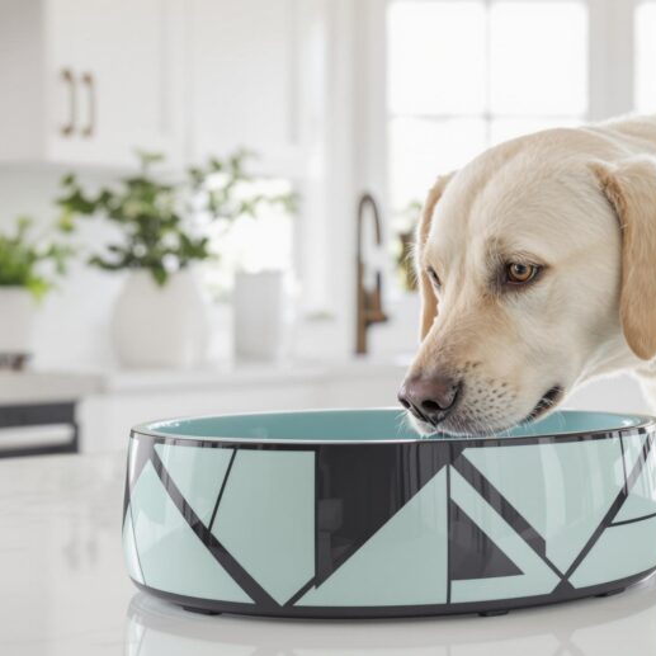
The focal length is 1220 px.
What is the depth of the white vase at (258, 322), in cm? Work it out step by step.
Opposite edges: (259, 270), (259, 363)
Real size ~ 27.6 cm
Size in the image = 363 - 270 = 93 px
Depth = focal length * real size / size in the image = 1220 * 27.6 / 93 = 362.1 cm
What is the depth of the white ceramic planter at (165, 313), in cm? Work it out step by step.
Opposite edges: (143, 270), (143, 369)
Real size ~ 26.2 cm
Size in the image = 369 - 270 = 99 px
Depth = focal length * real size / size in the image = 1220 * 26.2 / 99 = 322.9 cm
